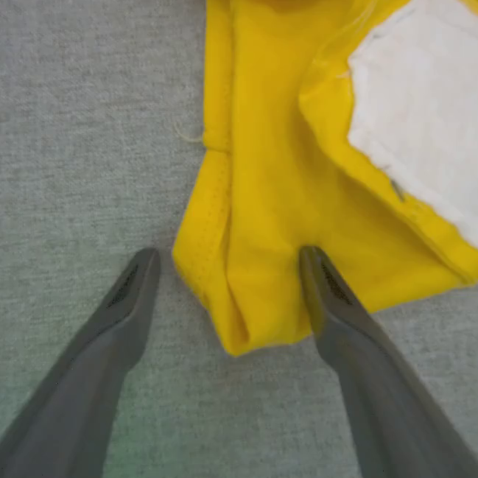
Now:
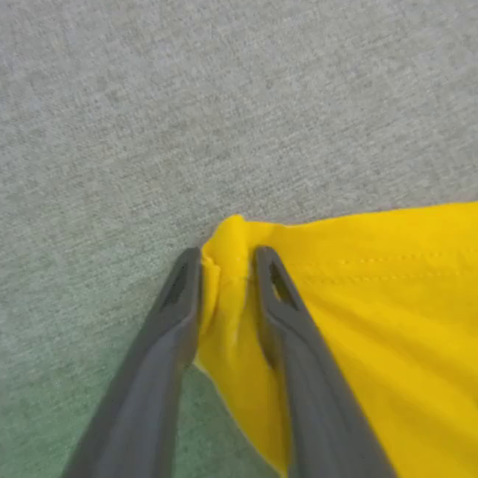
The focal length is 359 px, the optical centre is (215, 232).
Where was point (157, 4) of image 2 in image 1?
out of view
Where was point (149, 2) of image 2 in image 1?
out of view
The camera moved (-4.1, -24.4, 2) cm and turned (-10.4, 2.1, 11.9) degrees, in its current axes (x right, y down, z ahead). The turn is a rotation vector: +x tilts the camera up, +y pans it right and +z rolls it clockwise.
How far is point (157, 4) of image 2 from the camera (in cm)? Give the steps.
Match in image 1: out of view, so can't triangulate
Depth by eye ≈ 12.0 cm
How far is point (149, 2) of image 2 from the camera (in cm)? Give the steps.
Match in image 1: out of view, so can't triangulate
Depth by eye ≈ 12.0 cm
